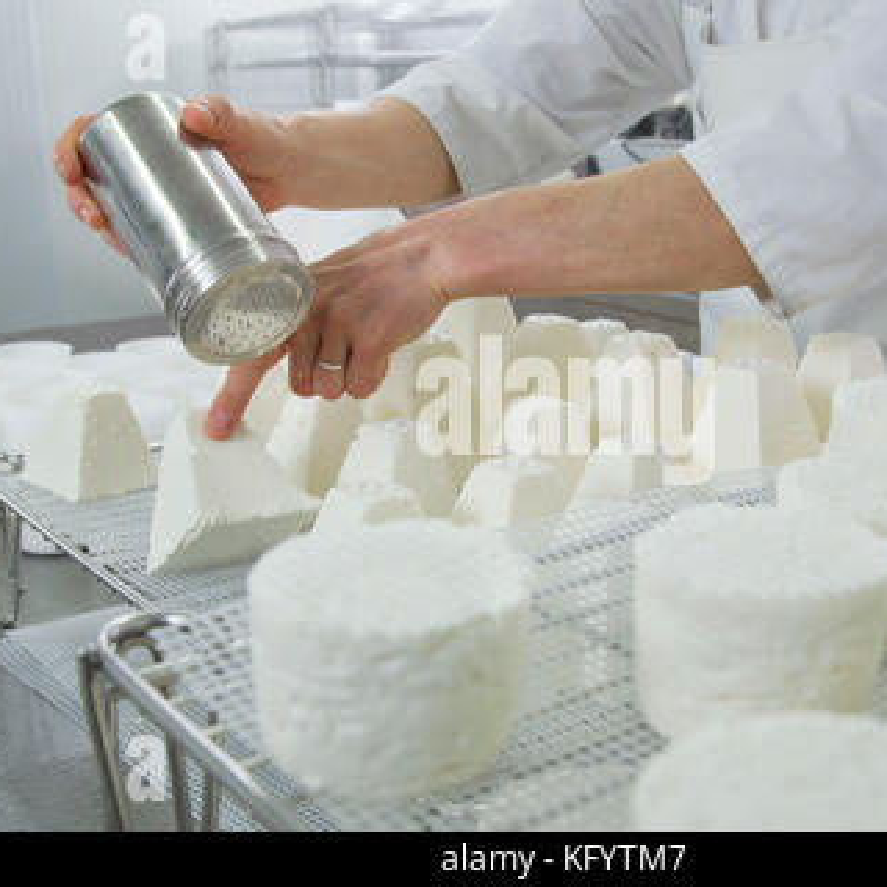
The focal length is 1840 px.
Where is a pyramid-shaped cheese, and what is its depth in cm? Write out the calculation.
Location: (220, 500)
Endpoints: (156, 508), (317, 500)
Span in pixels = sqrt((317 - 156)^2 + (508 - 500)^2) = 161 px
Physical span ≈ 7.3 cm
Distance = focal length * physical span / span in pixels = 1840 * 7.3 / 161 = 83.4 cm
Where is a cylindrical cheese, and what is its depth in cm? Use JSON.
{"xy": [819, 780], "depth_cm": 55.0}
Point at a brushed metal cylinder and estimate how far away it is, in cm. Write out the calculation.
Location: (195, 231)
Endpoints: (106, 109), (275, 347)
Span in pixels = sqrt((275 - 106)^2 + (347 - 109)^2) = 292 px
Physical span ≈ 12.5 cm
Distance = focal length * physical span / span in pixels = 1840 * 12.5 / 292 = 78.8 cm
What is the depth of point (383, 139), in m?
1.103
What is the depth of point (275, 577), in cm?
61.5
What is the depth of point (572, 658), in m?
0.670
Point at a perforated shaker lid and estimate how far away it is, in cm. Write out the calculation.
Location: (245, 311)
Endpoints: (184, 342), (309, 281)
Span in pixels = sqrt((309 - 184)^2 + (342 - 281)^2) = 139 px
Physical span ≈ 5.9 cm
Distance = focal length * physical span / span in pixels = 1840 * 5.9 / 139 = 78.1 cm
